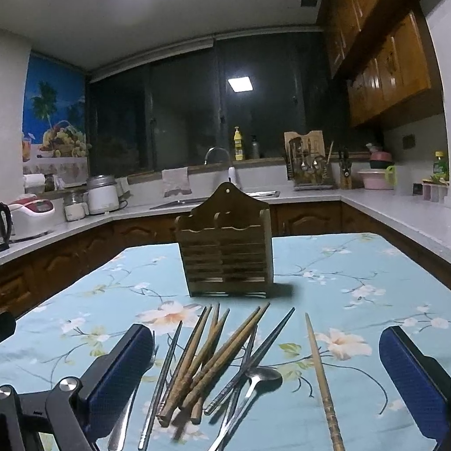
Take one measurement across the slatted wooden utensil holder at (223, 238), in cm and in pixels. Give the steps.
True size ≈ 18.9 cm
Opposite edges: (222, 184), (226, 293)
Size in the image = sqrt((226 - 222)^2 + (293 - 184)^2) = 109 px
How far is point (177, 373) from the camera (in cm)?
25.5
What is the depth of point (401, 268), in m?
0.483
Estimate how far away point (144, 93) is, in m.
1.997
